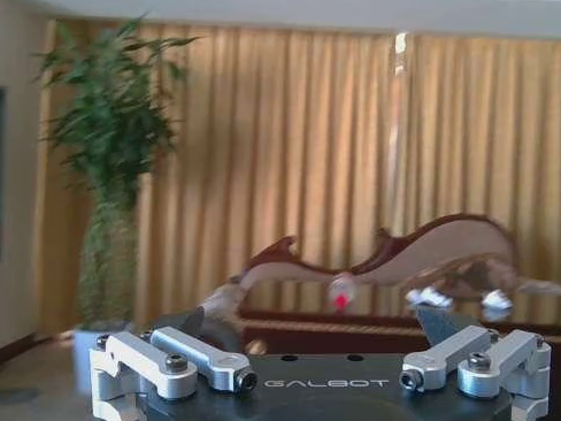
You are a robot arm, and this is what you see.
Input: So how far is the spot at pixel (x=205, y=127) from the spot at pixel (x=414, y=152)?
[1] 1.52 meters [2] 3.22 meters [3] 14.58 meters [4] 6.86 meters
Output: [1] 1.52 meters
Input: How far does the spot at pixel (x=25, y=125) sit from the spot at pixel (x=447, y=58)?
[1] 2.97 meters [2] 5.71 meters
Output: [1] 2.97 meters
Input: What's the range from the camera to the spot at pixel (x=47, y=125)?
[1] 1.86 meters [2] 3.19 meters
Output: [2] 3.19 meters
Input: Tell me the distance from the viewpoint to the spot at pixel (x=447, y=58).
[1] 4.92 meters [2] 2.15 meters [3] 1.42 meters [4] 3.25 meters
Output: [4] 3.25 meters
